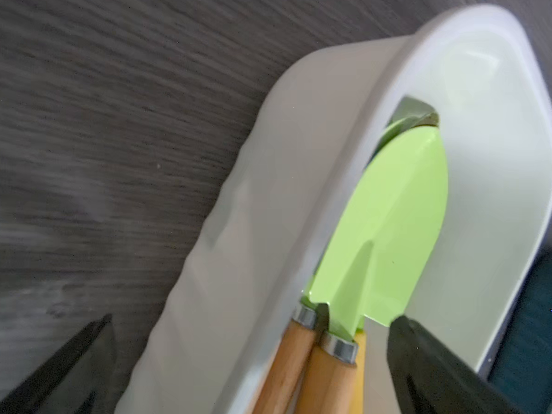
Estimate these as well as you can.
(1) how far do the fingers have to go forward to get to the lime-green blade @ 387,231
Use cm. Number only.
Solution: 6.6
(2) how much do we shift the wrist sideways to center the fingers on the lime-green blade @ 387,231
Use cm. Number only. Positive means right.
Solution: +7.3
